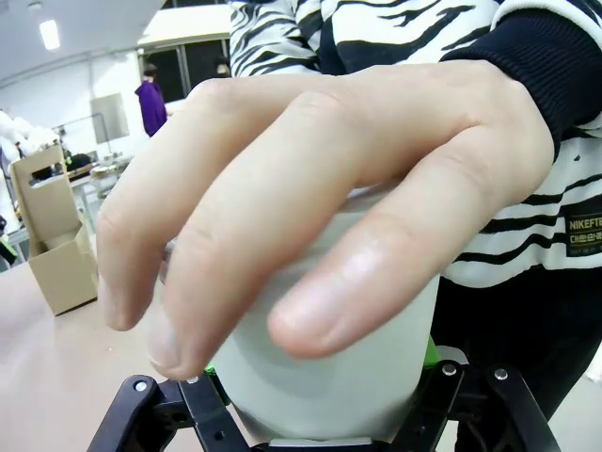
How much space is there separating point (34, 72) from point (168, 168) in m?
6.67

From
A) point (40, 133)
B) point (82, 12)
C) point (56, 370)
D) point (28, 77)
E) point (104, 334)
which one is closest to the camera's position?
point (56, 370)

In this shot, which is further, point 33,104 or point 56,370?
point 33,104

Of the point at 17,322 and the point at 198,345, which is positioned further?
the point at 17,322

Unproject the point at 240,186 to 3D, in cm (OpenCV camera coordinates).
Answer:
(-1.2, -0.9, 6.8)

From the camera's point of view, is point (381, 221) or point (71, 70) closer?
point (381, 221)

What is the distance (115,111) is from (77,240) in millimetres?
6174

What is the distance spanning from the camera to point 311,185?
69 millimetres

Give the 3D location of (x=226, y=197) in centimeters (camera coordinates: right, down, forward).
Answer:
(-1.5, -0.7, 6.8)

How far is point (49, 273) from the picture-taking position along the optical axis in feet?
1.24

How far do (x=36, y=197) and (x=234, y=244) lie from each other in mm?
524

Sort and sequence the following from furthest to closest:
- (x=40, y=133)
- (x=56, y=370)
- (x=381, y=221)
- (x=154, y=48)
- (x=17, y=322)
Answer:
(x=154, y=48), (x=40, y=133), (x=17, y=322), (x=56, y=370), (x=381, y=221)

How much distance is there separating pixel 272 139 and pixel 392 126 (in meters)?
0.03

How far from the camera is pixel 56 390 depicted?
0.26 m

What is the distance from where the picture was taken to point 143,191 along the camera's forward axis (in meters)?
0.07

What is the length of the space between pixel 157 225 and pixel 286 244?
0.103 ft

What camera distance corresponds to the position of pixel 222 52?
6.05 m

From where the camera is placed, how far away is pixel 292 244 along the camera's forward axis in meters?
0.07

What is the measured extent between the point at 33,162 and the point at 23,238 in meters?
1.63

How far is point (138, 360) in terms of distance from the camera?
1.004 feet

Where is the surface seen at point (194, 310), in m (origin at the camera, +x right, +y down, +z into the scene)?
(-0.023, 0.017, 0.070)

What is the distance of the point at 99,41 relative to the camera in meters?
4.08

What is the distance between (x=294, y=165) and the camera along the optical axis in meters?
0.07
